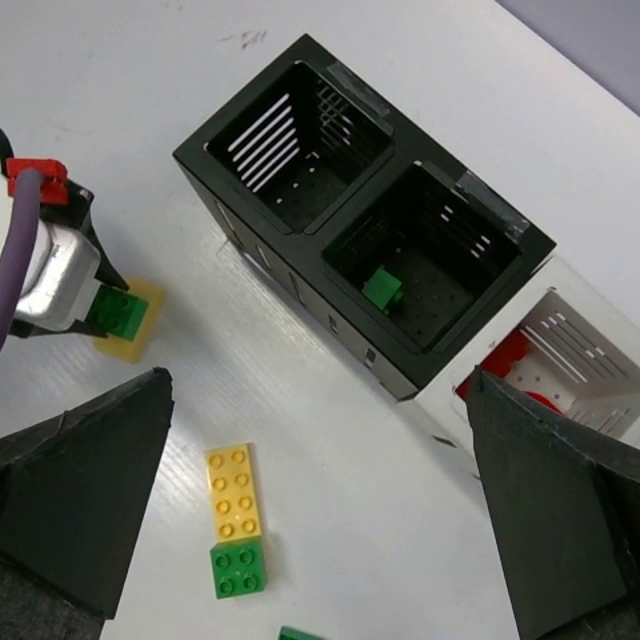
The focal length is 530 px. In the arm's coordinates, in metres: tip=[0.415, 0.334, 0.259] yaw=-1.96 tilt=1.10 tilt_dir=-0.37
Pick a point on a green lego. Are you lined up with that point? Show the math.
Green lego: pixel (238, 560)
Going straight down, the gripper lands at: (344, 414)
Offset right in the image ≈ -0.070 m
Offset up in the image ≈ -0.097 m
Image right, in the arm's axes = (cos(yaw), sin(yaw)) = (cos(-1.96), sin(-1.96)) = (-0.379, -0.925)
Image up, in the arm's axes = (-sin(yaw), cos(yaw)) = (0.925, -0.379)
Move = offset right * image right + offset up * image up = -0.070 * (-0.379, -0.925) + (-0.097) * (0.925, -0.379) = (-0.063, 0.102) m
New position = tip + move = (0.415, 0.334) + (-0.063, 0.102) = (0.352, 0.436) m
Distance to move = sqrt((-0.063)^2 + 0.102^2) = 0.120 m
Lined up (within 0.02 m)? 0.120 >= 0.02, so no
